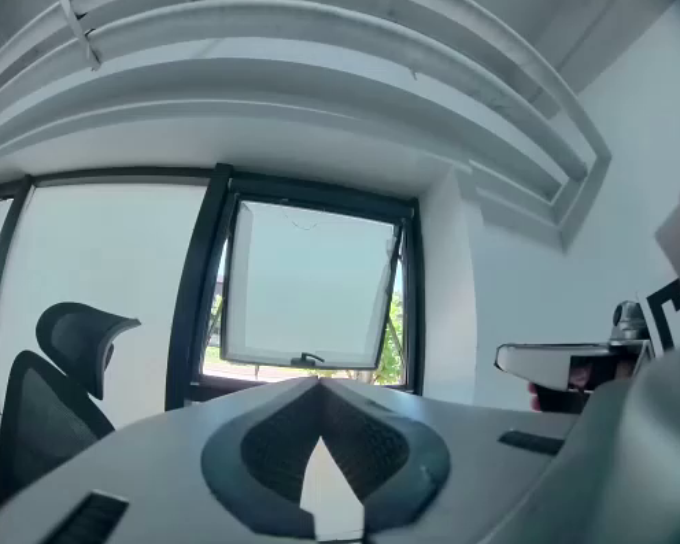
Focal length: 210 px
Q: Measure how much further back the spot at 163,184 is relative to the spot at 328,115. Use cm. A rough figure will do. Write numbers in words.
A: fifteen centimetres
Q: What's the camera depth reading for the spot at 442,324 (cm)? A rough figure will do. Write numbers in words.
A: seventy-four centimetres
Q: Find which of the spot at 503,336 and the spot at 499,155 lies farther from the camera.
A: the spot at 499,155
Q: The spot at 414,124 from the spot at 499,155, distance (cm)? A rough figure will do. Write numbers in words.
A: fifty centimetres
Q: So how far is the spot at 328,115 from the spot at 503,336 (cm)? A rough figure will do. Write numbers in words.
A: ninety-eight centimetres
